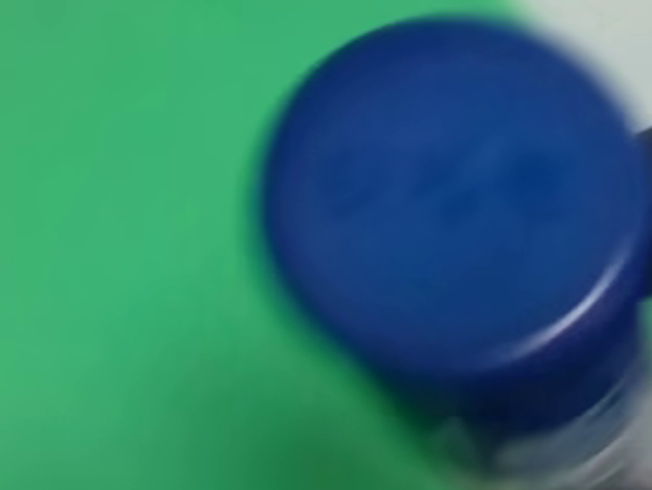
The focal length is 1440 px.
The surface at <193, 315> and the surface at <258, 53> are 0.13 m apart.
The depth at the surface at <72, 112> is 0.55 m.
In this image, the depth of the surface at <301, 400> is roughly 0.57 m.
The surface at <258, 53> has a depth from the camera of 0.63 m.
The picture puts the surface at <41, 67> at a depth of 0.55 m.
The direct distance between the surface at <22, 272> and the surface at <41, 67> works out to 0.09 m.
